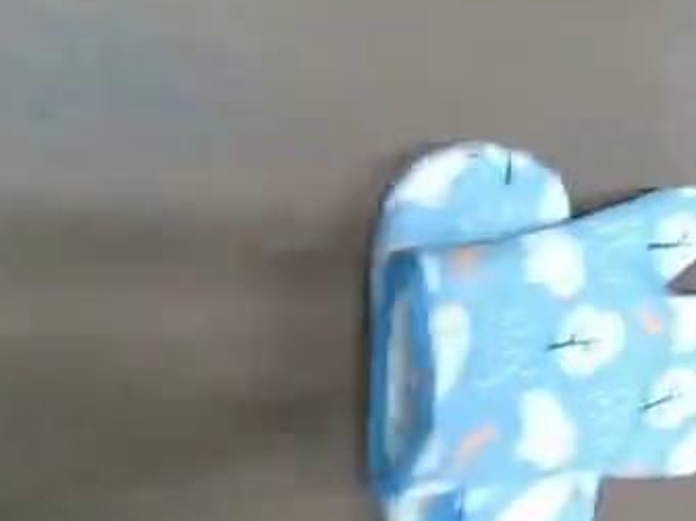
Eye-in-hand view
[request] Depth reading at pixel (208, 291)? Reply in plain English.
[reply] I'd say 15.3 in.
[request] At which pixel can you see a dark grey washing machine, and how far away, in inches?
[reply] The camera can't see the dark grey washing machine from here.
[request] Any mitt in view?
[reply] yes
